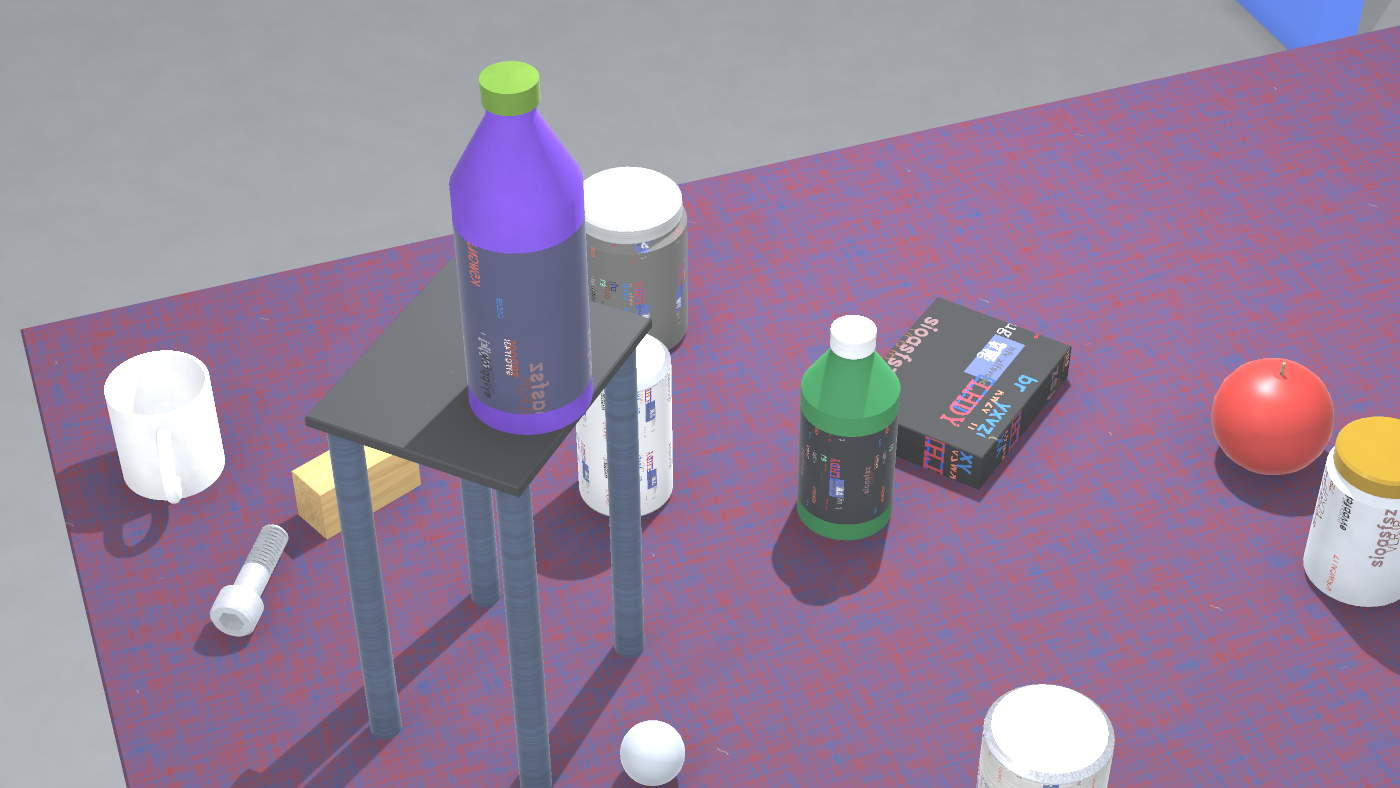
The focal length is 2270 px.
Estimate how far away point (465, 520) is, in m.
1.465
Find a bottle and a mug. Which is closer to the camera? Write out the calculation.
Bottle: at (521, 262), depth ≈ 115.9 cm
Mug: at (168, 440), depth ≈ 153.6 cm
Compare the depths: 115.9 < 153.6
Answer: bottle
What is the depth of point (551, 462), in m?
1.618
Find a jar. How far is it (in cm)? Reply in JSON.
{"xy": [638, 247], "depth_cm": 163.1}
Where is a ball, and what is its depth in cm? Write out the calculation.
Location: (652, 753)
Edges: (629, 730), (675, 775)
Span in pixels = √((675 − 629)² + (775 − 730)²) = 64 px
Real span ≈ 3.9 cm
Depth = focal length × real span / span in pixels = 2270 × 3.9 / 64 = 138.3 cm
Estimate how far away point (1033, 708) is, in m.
1.296
